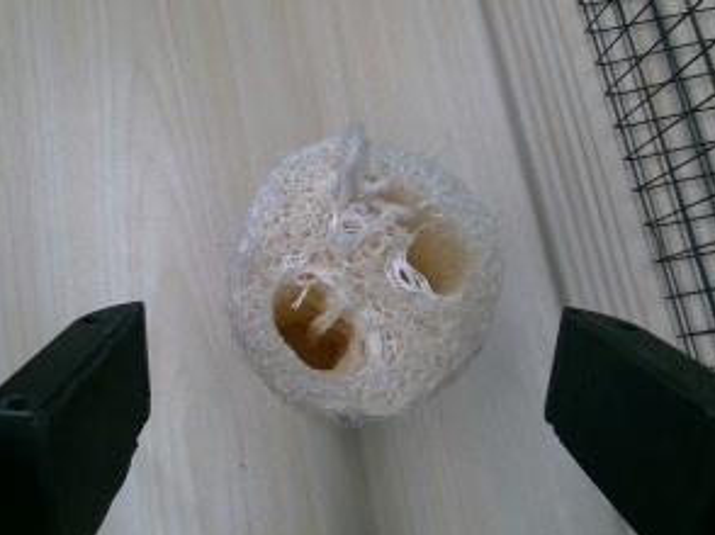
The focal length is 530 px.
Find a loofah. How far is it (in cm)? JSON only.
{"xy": [363, 302], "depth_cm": 11.5}
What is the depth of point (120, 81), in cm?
21.0
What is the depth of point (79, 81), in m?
0.211
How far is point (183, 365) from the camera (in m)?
0.191
